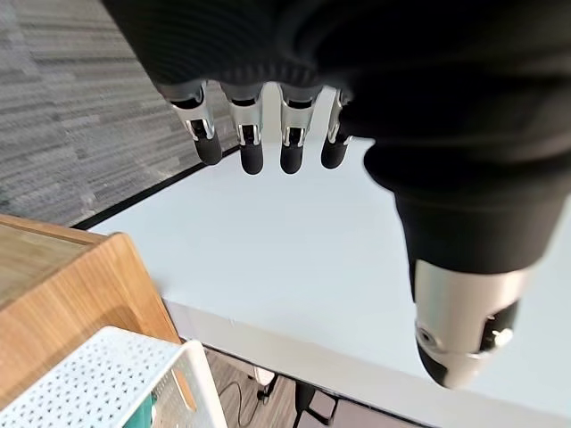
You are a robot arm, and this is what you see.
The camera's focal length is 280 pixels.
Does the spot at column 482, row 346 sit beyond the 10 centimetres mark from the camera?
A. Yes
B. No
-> B
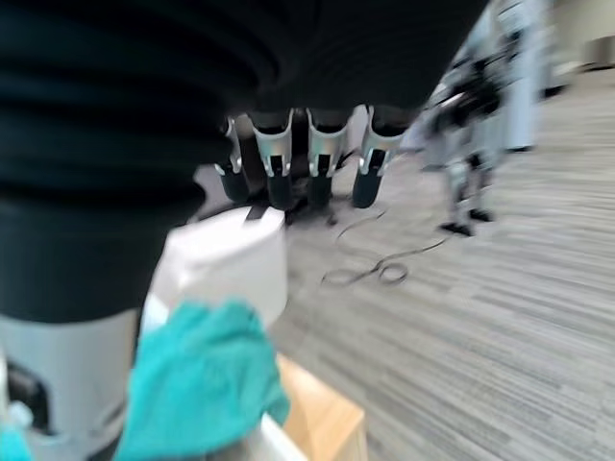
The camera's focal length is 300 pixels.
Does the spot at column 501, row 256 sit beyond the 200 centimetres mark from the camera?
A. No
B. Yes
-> A
